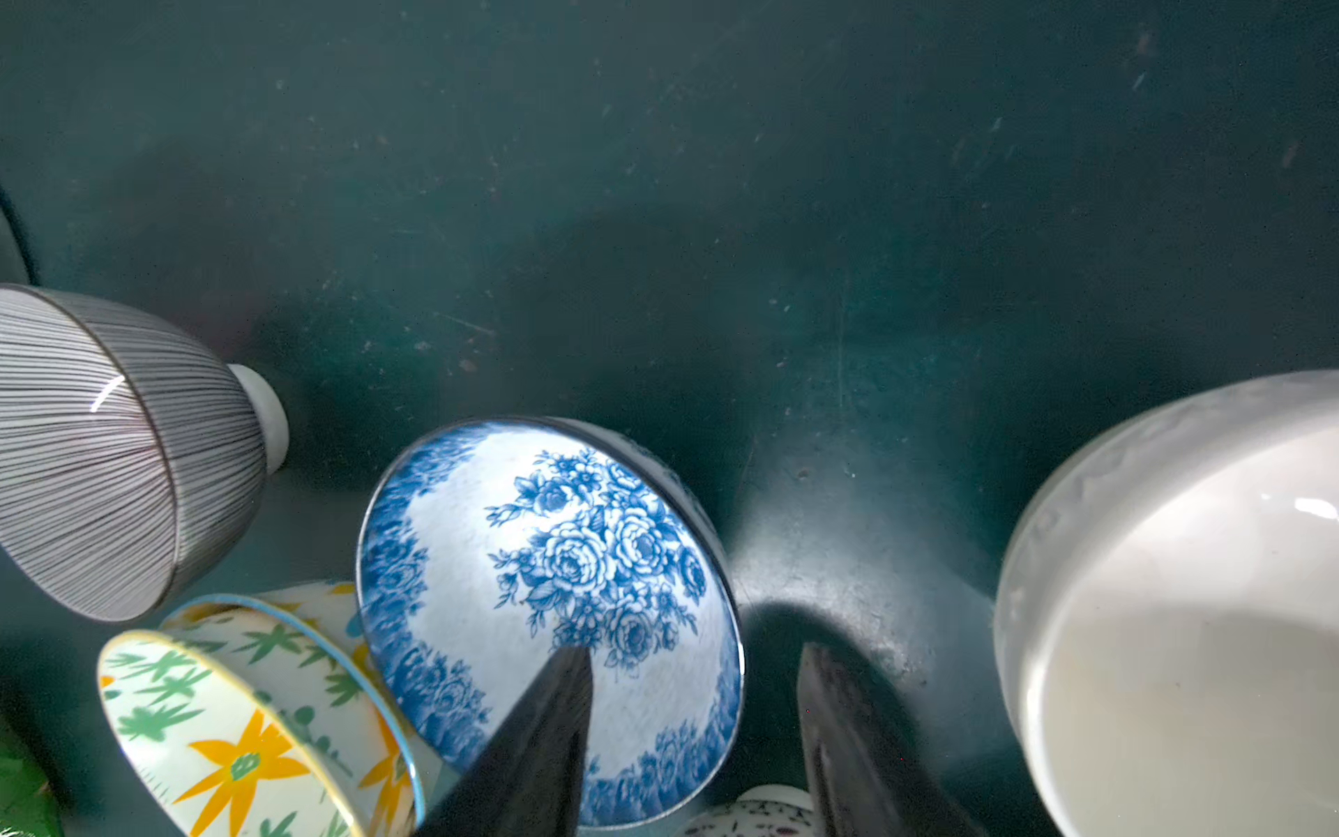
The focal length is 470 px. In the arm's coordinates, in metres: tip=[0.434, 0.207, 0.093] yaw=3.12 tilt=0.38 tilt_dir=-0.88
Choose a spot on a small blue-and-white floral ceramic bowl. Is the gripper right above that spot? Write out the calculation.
Small blue-and-white floral ceramic bowl: pixel (551, 579)
Spot straight below the gripper: (731, 525)
Error right in the image ≈ -0.064 m
Error up in the image ≈ -0.019 m
Image right, in the arm's axes = (cos(yaw), sin(yaw)) = (cos(3.12), sin(3.12)) = (-1.000, 0.022)
Image up, in the arm's axes = (-sin(yaw), cos(yaw)) = (-0.022, -1.000)
Move = error right * image right + error up * image up = -0.064 * (-1.000, 0.022) + (-0.019) * (-0.022, -1.000) = (0.064, 0.018) m
Goal = tip + move = (0.434, 0.207) + (0.064, 0.018) = (0.498, 0.225) m
Length of the move = sqrt(0.064^2 + 0.018^2) = 0.066 m
Lined up (within 0.02 m)? 0.066 >= 0.02, so no
